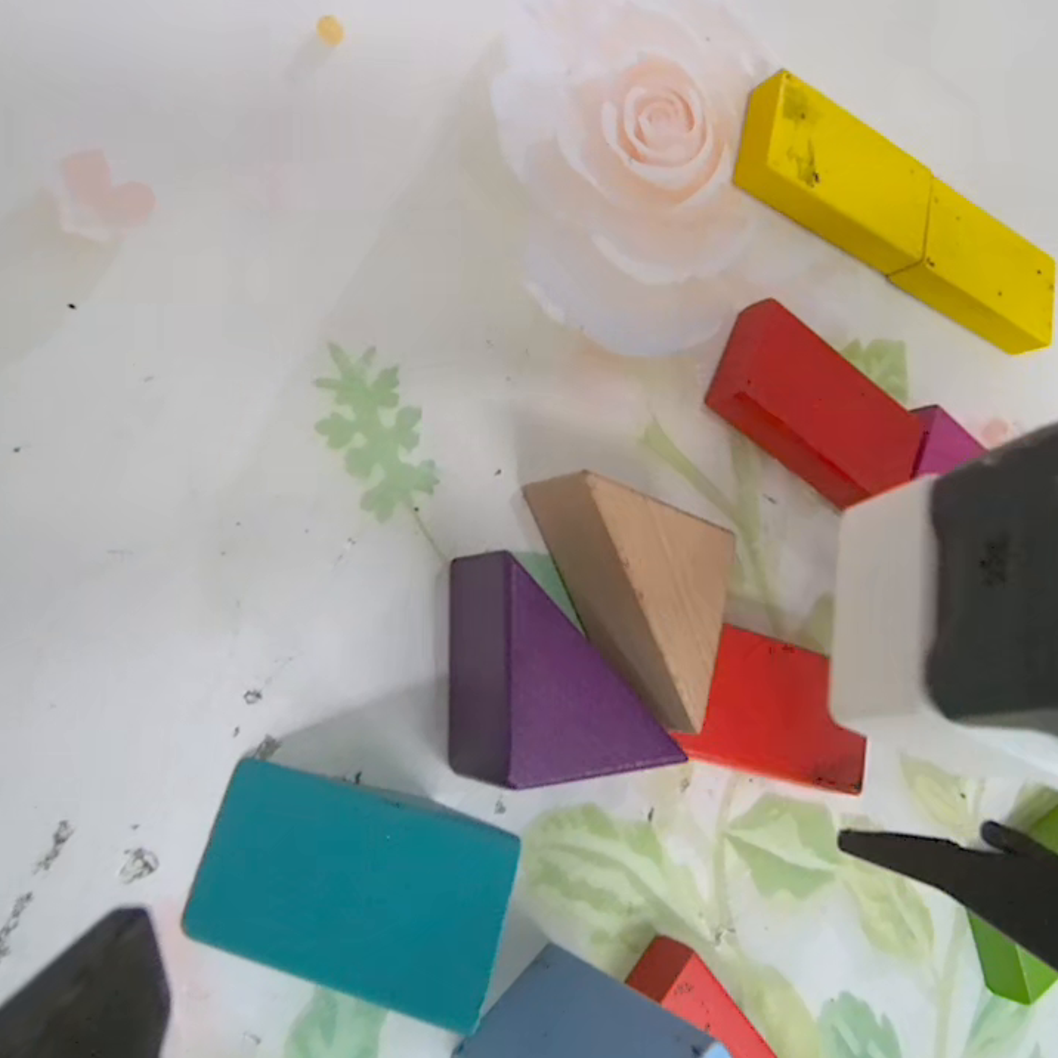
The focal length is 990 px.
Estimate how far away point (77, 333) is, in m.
0.183
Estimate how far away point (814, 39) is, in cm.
30.6
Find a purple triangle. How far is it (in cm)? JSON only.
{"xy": [551, 720], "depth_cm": 19.0}
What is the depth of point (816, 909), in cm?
25.3
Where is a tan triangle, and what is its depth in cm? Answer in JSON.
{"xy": [640, 560], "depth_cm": 20.8}
